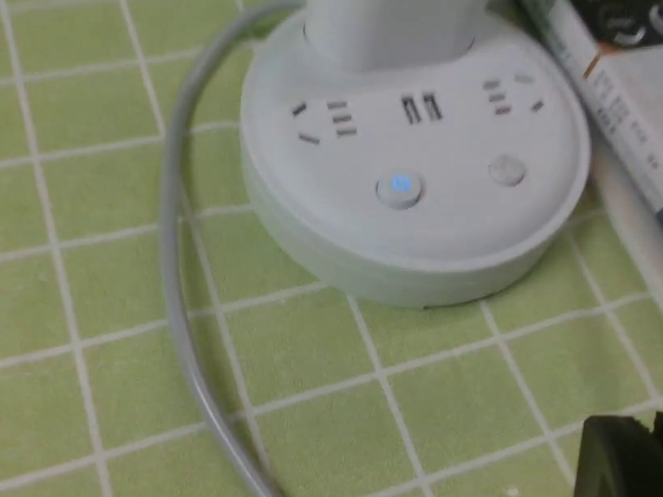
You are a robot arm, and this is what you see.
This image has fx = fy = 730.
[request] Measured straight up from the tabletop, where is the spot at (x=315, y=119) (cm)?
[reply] 3.0
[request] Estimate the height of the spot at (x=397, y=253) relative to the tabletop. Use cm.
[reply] 2.6
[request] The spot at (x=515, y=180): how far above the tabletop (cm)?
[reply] 3.0
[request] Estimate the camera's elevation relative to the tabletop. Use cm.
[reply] 23.7
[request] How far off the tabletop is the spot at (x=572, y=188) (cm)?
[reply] 2.6
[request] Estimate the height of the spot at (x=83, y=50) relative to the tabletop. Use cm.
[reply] 0.0
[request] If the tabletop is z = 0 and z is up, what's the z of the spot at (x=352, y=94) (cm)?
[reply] 3.1
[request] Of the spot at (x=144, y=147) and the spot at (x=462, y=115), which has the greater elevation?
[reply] spot at (x=462, y=115)
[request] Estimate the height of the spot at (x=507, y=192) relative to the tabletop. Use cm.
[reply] 2.9
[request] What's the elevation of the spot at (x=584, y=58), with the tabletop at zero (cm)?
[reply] 3.3
